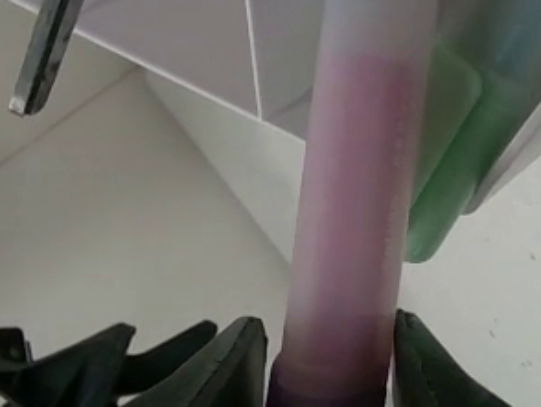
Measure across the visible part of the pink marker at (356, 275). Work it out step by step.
True size ≈ 1.9 cm
Opposite edges: (294, 268), (398, 281)
Size in pixels = sqrt((398 - 294)^2 + (281 - 268)^2) = 105 px
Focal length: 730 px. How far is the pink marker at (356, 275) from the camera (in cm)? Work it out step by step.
Depth = focal length * true size / size in pixels = 730 * 1.9 / 105 = 13.2 cm
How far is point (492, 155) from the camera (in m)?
0.141
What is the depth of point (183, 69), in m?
0.171
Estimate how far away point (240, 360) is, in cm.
11.6
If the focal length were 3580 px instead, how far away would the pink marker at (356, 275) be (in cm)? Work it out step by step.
Depth = focal length * true size / size in pixels = 3580 * 1.9 / 105 = 64.8 cm
